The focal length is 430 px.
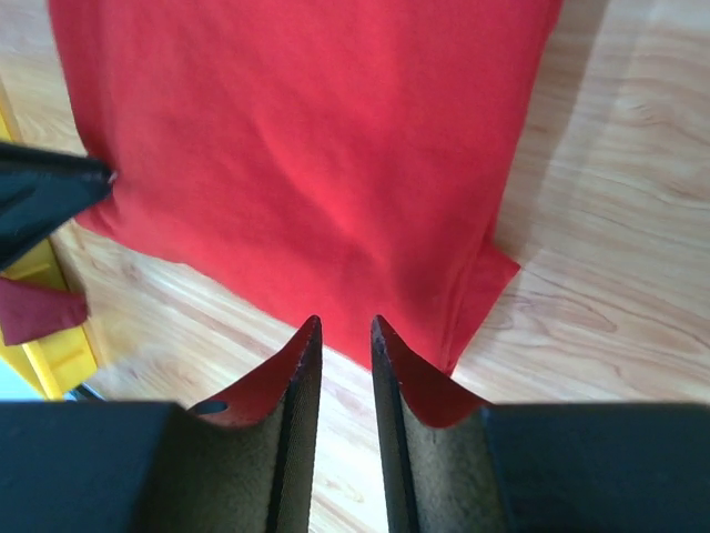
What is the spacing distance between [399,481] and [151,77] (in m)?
0.22

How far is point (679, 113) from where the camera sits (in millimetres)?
120

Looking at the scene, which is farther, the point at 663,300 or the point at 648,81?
the point at 663,300

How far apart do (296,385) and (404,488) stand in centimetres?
2.9

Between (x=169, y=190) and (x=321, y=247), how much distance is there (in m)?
0.10

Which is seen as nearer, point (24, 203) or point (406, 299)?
point (406, 299)

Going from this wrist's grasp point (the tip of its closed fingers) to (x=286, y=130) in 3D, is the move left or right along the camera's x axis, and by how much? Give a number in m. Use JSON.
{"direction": "left", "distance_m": 0.026}

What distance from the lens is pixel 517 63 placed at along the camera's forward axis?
126mm

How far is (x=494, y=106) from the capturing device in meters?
0.13

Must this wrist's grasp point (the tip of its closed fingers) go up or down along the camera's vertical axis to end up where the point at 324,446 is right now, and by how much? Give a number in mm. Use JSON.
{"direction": "down", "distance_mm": 112}

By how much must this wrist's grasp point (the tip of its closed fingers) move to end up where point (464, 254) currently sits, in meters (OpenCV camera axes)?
(0.044, -0.024, 0.012)

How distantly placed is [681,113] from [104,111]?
0.26 m

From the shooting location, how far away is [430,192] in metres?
0.15

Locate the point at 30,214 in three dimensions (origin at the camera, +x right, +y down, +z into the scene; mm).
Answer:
(-169, -26, 224)

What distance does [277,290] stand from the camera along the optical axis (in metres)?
0.21

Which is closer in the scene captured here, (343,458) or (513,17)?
(513,17)

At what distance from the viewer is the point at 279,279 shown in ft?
0.68

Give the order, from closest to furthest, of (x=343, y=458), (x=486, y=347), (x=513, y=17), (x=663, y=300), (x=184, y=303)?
1. (x=513, y=17)
2. (x=663, y=300)
3. (x=486, y=347)
4. (x=343, y=458)
5. (x=184, y=303)

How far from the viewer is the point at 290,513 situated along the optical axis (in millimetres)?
73

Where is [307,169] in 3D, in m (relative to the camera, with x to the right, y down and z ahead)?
(-0.018, -0.040, 0.182)

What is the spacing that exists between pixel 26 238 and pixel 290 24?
0.18m

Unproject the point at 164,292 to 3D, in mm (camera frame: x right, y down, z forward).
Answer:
(-153, 23, 354)

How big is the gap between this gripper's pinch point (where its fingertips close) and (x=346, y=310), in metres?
0.04

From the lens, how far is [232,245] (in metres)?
0.22

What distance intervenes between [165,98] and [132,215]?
75mm

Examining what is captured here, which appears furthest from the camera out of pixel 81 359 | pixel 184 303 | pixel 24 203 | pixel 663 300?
pixel 81 359

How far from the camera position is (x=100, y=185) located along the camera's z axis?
24.0 cm
